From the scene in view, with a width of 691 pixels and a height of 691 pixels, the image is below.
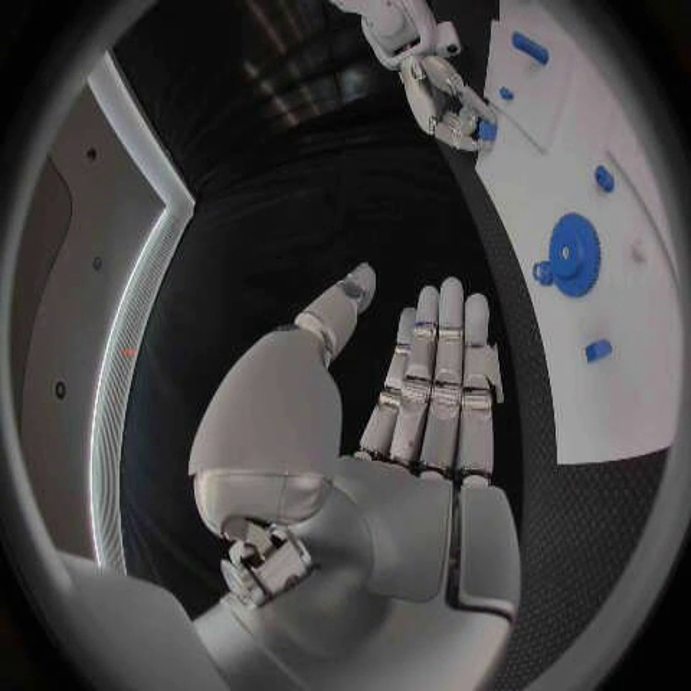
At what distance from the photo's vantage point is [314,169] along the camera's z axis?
0.946m

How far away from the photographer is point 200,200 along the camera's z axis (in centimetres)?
117.9

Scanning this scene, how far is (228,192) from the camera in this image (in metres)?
1.165

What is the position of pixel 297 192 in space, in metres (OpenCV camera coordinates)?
(-0.273, -0.655, 0.897)

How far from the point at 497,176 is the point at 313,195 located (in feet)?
2.797

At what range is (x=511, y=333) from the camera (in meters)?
0.228

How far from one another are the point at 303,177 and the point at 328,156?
20.5cm

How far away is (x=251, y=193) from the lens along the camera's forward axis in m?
1.048

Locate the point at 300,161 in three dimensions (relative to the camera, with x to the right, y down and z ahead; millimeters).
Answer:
(-317, -961, 1037)

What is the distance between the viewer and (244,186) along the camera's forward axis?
3.701 ft

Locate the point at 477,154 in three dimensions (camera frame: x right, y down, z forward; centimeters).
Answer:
(23.0, -27.7, 24.2)

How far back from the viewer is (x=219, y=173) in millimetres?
1091

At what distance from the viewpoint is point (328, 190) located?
2.685 feet

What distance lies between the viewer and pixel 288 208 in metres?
0.868

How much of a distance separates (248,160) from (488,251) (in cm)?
159.5
